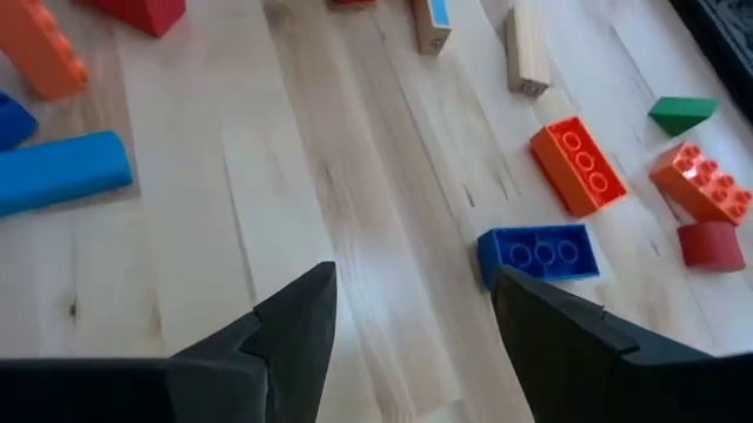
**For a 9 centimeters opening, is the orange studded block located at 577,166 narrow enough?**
Yes

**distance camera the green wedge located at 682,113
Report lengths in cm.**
~29.8 centimeters

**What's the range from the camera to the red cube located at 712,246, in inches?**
~10.1 inches

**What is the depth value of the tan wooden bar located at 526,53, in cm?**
~28.1 centimeters

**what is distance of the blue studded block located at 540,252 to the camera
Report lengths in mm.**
~218 millimeters

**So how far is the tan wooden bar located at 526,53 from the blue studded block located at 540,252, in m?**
~0.155 meters

